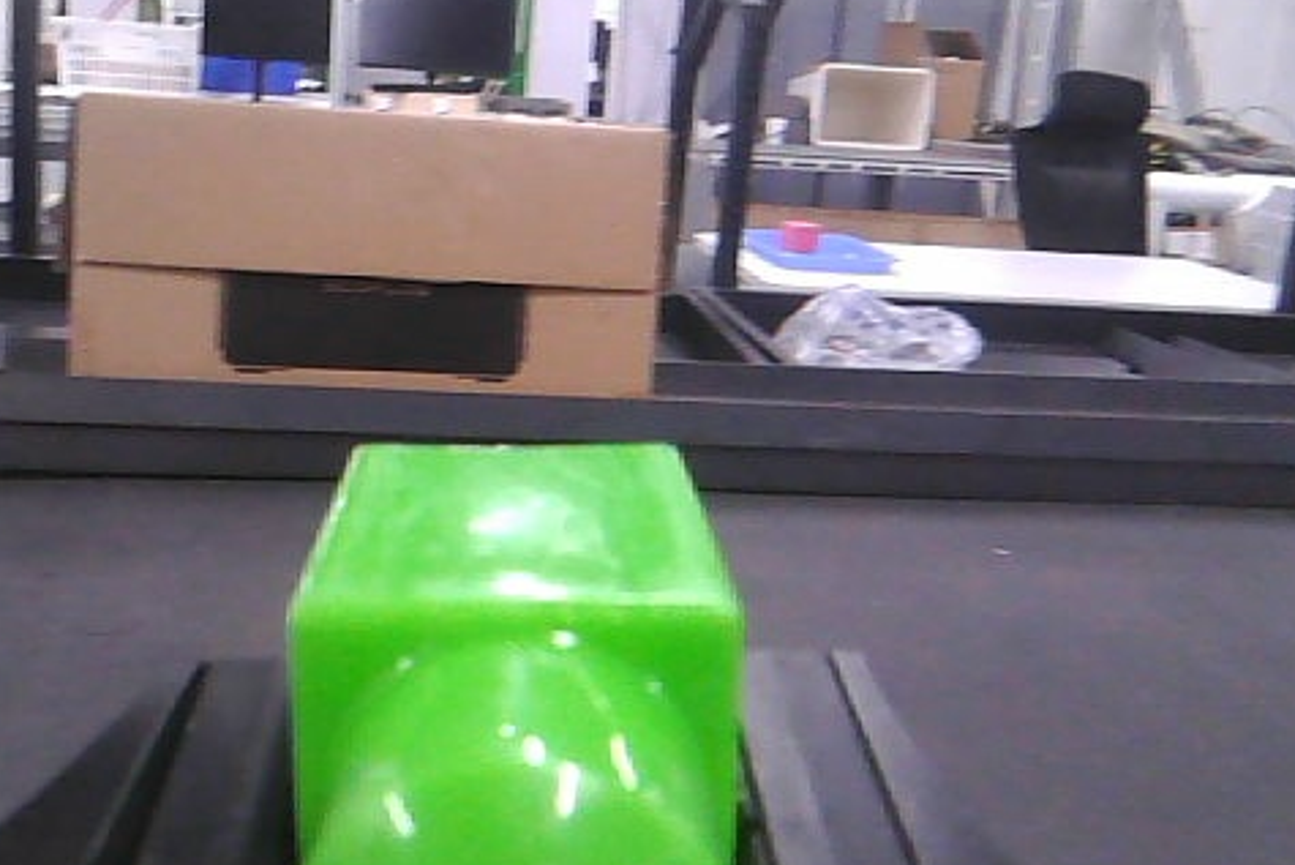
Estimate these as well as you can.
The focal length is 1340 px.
Hey, how wide's the cardboard box?
a. 2 inches
b. 4 inches
c. 8 inches
d. 1 inch
Answer: c.
What is the length of the cardboard box at its widest or tallest, whichever is longer?
a. 17 inches
b. 36 inches
c. 12 inches
d. 25 inches
Answer: a.
So how far away from us is the glossy green block in this picture?
a. 3 inches
b. 1 inch
Answer: a.
